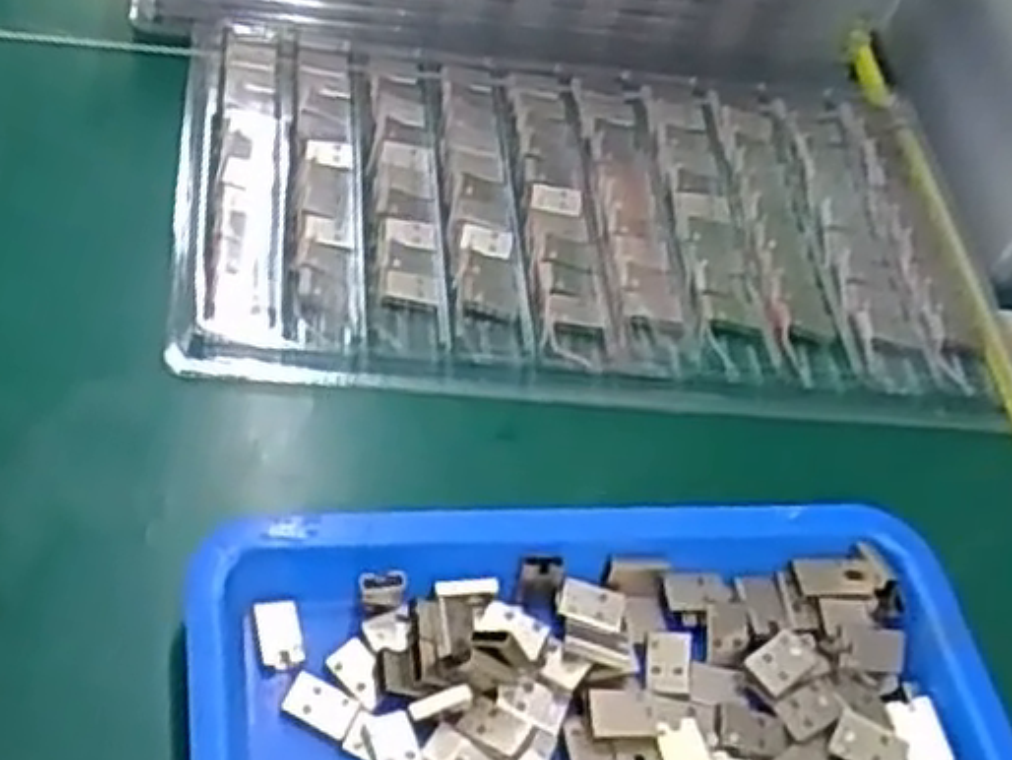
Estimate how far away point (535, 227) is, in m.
0.467
